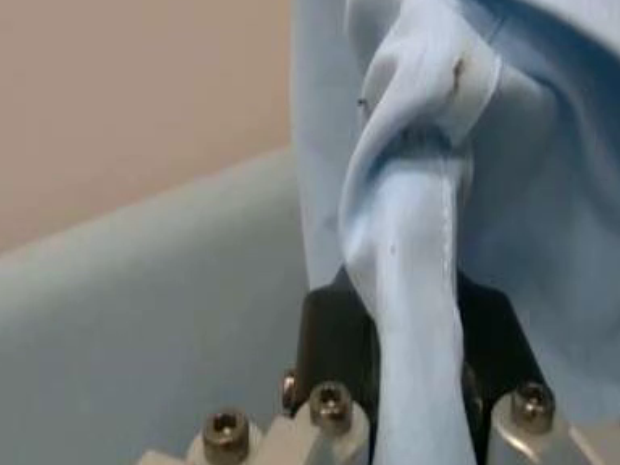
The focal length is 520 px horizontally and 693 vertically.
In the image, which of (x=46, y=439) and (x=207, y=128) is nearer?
(x=46, y=439)

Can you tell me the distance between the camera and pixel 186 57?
0.702 m

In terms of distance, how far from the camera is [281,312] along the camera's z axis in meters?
0.640

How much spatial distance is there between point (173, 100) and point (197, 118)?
1.43 inches

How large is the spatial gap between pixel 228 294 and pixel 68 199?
20.6cm

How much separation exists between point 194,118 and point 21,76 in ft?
0.652

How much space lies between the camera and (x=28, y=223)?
1.973ft

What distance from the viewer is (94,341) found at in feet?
1.654

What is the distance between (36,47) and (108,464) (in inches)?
13.65

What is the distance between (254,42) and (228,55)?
45mm

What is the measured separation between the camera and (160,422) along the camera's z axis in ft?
1.783

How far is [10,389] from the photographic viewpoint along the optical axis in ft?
1.522

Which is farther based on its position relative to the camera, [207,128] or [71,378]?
[207,128]

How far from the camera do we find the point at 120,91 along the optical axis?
65.3cm

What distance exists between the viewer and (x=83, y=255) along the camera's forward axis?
1.666 feet

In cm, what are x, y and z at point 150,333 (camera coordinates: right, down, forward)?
(-16.1, 7.8, 53.8)

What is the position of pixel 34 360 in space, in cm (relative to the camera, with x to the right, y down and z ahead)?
(-24.5, 8.7, 47.5)

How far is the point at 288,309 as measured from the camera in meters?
0.639

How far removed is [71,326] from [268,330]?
0.717 feet

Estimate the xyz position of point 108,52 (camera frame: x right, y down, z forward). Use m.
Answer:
(-0.235, -0.157, 0.643)
